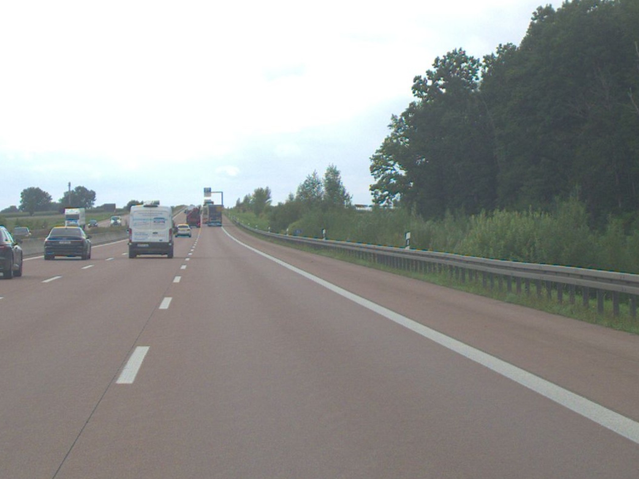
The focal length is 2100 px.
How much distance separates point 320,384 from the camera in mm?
19675

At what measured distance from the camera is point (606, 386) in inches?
781

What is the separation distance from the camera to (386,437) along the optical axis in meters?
15.0

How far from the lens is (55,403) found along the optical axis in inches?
693

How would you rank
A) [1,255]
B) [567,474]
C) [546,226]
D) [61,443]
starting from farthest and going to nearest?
[546,226] → [1,255] → [61,443] → [567,474]

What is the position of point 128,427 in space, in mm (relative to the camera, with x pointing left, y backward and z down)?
(1424, -15613, 1390)

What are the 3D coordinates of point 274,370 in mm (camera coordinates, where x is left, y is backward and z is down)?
(458, -21587, 1346)

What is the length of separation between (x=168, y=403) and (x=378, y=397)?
1.92 m

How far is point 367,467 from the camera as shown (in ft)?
43.4

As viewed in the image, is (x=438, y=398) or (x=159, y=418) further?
(x=438, y=398)

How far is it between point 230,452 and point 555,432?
2.71m

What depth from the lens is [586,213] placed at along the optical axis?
7234 centimetres

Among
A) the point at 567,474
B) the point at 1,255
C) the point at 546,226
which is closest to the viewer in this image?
the point at 567,474

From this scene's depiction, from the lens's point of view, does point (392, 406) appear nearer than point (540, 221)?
Yes

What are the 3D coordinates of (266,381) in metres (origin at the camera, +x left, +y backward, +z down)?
(0.51, -20.18, 1.36)

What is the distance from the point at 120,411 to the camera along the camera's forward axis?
17.0 meters

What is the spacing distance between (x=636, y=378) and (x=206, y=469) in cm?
866

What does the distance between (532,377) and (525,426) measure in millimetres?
4816

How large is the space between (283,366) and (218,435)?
23.1 ft

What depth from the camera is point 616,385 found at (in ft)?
64.8

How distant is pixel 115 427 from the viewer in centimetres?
1567

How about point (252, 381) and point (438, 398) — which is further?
point (252, 381)

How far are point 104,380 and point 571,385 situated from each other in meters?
4.44
